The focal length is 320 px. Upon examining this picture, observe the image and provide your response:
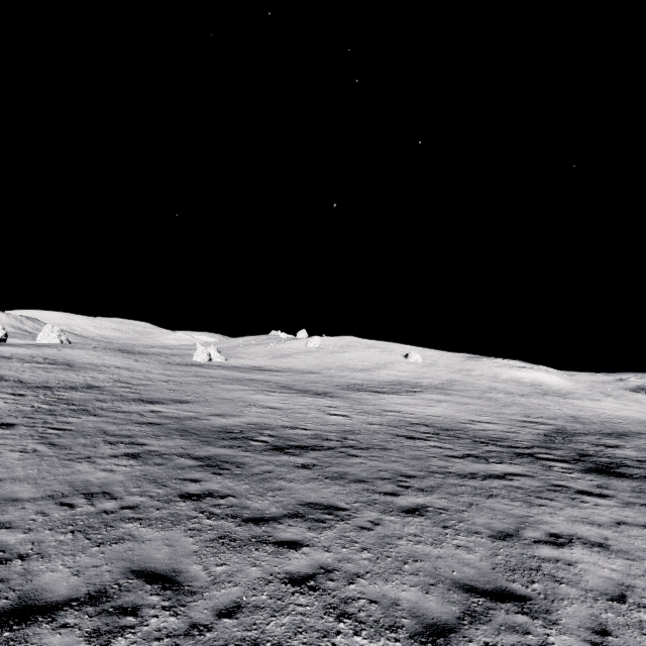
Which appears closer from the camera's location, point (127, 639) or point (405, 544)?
point (127, 639)

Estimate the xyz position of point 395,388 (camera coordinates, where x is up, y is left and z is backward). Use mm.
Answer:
(-8686, -9629, -43094)

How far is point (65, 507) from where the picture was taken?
723 cm

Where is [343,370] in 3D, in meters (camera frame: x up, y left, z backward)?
(-8.75, -3.78, -58.94)

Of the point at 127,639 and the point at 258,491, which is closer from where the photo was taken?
the point at 127,639

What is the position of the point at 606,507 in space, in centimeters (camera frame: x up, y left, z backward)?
(-582, -894, -1020)

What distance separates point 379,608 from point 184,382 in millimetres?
30363

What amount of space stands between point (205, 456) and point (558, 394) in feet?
196

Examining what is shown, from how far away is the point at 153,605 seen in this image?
188 inches

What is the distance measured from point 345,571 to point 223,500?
379 cm

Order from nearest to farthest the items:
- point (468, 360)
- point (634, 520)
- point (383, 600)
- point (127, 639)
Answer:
point (127, 639) < point (383, 600) < point (634, 520) < point (468, 360)

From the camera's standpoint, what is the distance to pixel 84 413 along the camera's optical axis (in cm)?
1611

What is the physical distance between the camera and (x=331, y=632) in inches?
181

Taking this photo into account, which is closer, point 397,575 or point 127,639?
point 127,639

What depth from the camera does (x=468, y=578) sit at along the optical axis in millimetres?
6051

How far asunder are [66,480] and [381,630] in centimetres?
853

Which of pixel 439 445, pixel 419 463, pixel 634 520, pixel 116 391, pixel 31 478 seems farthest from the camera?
pixel 116 391

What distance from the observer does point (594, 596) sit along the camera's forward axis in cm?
589

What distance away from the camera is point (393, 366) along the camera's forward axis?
65.6 metres

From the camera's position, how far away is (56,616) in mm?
4430

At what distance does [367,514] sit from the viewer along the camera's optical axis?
8.24m

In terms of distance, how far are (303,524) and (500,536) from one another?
4.73 meters

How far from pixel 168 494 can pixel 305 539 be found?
154 inches
